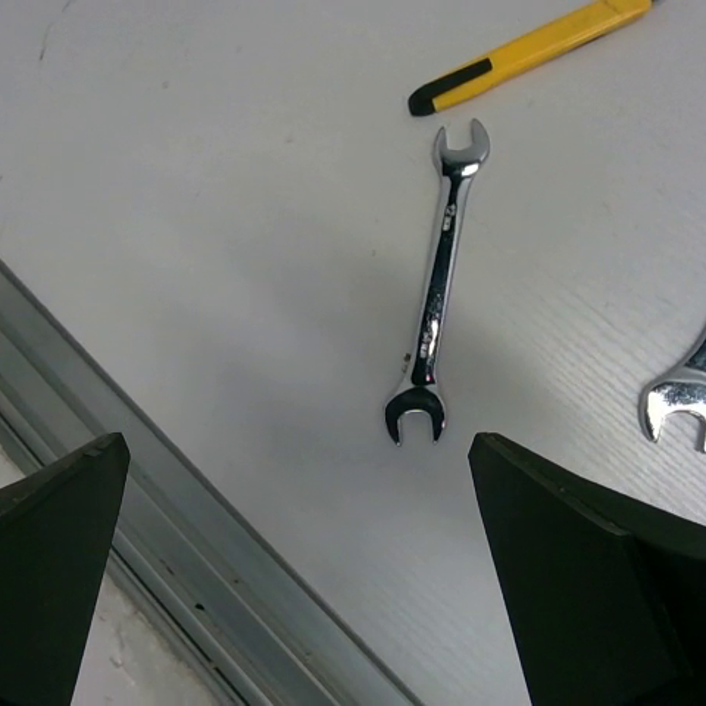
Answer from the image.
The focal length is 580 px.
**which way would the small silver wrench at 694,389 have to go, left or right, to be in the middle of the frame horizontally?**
Left.

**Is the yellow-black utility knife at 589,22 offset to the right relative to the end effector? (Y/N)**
Y.

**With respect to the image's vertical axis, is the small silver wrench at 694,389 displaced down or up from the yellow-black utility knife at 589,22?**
Down.

